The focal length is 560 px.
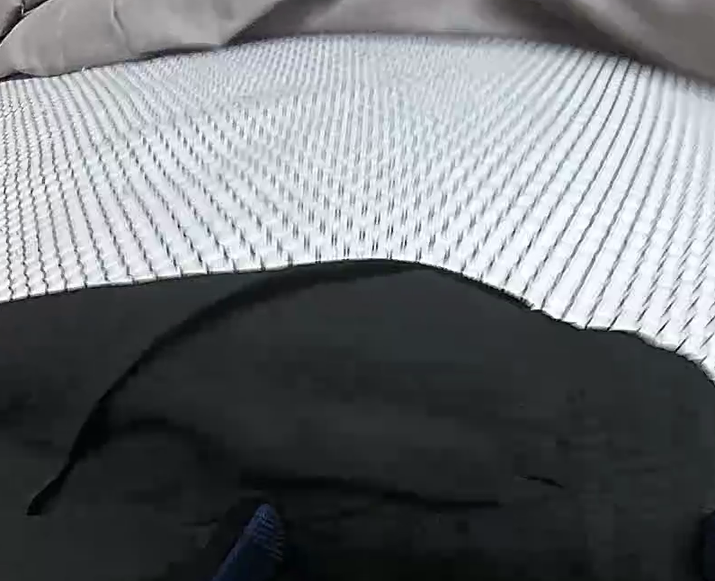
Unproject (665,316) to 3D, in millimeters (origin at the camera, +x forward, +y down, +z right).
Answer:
(169, 7, 103)

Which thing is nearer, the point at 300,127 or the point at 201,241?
the point at 201,241

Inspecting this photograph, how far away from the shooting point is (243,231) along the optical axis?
0.22 metres

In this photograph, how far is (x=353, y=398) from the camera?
131 mm

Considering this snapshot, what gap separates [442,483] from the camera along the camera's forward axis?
4.53 inches

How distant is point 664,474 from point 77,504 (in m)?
0.14

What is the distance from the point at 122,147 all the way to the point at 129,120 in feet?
0.11

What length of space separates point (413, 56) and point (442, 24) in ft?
0.17

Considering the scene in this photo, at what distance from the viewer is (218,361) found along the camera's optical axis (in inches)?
5.65

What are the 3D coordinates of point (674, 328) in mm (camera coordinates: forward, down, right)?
(165, 11, 105)

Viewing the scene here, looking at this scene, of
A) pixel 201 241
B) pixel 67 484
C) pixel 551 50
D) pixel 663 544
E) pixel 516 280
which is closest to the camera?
pixel 663 544

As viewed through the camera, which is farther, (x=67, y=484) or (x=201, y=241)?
(x=201, y=241)

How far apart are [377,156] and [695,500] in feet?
0.64

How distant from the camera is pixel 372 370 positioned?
0.446ft

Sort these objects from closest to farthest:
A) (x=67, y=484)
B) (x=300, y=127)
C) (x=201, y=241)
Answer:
(x=67, y=484) < (x=201, y=241) < (x=300, y=127)

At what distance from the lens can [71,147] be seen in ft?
1.01

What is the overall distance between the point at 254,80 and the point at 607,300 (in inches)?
10.02

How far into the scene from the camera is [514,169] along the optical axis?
0.765 feet

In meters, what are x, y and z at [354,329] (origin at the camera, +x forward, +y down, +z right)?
(0.145, 0.010, -0.001)

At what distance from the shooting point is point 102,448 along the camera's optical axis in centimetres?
13.4

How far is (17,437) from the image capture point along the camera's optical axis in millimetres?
141

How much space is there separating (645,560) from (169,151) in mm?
278

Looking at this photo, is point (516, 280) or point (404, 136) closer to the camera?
point (516, 280)
